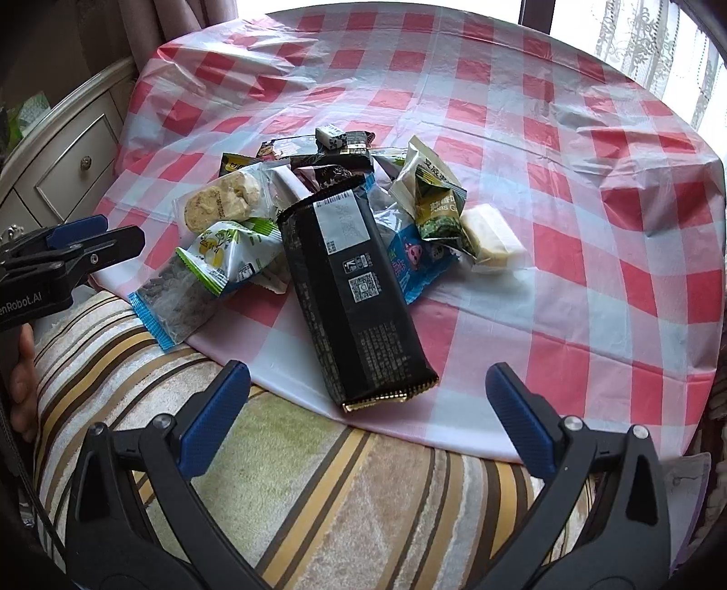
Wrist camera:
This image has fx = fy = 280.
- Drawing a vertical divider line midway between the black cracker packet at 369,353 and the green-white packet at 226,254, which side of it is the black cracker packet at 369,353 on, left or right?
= right
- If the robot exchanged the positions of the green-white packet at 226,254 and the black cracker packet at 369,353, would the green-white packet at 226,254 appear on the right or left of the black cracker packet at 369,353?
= right
